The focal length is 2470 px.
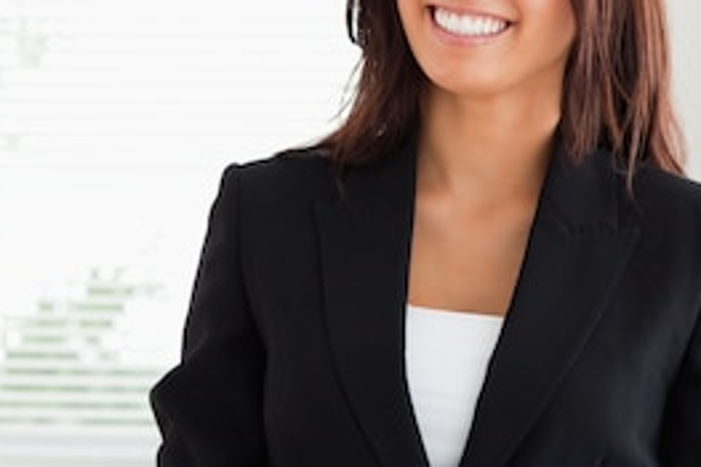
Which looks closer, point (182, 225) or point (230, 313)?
point (230, 313)

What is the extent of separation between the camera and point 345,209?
2.00 meters

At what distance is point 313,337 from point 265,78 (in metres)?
2.11

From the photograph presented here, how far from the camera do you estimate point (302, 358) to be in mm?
1929

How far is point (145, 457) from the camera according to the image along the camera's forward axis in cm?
396

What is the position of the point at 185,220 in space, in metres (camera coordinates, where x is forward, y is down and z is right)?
(4.01, -0.02, -0.27)

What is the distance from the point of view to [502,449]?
6.09 feet

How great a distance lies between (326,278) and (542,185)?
20cm

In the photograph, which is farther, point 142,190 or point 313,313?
point 142,190

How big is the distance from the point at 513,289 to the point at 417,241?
102mm

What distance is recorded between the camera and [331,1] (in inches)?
158

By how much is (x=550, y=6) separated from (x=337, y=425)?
369mm

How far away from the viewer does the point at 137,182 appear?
158 inches

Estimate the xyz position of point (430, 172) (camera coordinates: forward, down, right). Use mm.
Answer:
(2050, -51, 66)

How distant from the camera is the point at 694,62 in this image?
3.98m

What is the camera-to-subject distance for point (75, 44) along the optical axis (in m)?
4.01

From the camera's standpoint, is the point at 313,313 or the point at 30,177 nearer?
the point at 313,313

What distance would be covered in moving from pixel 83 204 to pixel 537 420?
2227 millimetres

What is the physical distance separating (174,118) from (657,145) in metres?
2.06

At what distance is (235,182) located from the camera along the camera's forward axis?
80.9 inches

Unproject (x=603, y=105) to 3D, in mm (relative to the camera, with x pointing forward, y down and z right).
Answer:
(2003, -103, 203)
